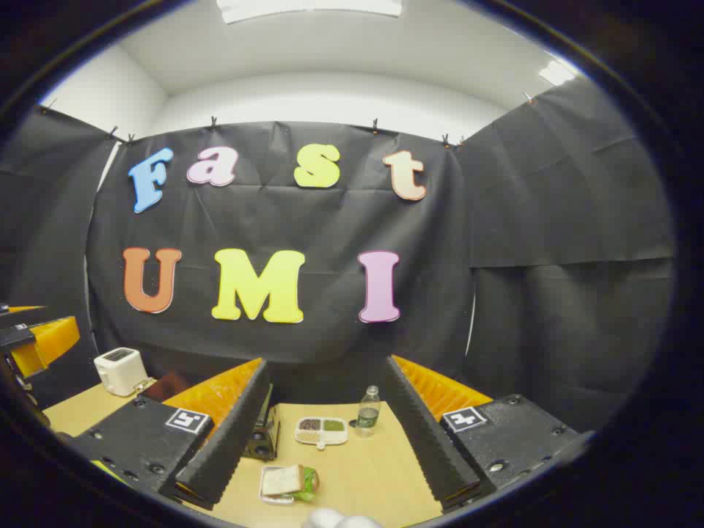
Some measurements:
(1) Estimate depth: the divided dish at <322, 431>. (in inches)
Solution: Somewhere near 21.0 in.
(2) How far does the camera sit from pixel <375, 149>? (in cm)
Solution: The depth is 99.6 cm.
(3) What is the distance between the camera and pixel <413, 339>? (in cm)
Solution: About 88.2 cm from the camera.
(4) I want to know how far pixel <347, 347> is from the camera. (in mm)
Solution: Around 839 mm.
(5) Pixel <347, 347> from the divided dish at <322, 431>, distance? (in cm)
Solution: Best guess: 37.3 cm.
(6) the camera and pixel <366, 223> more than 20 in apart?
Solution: Yes
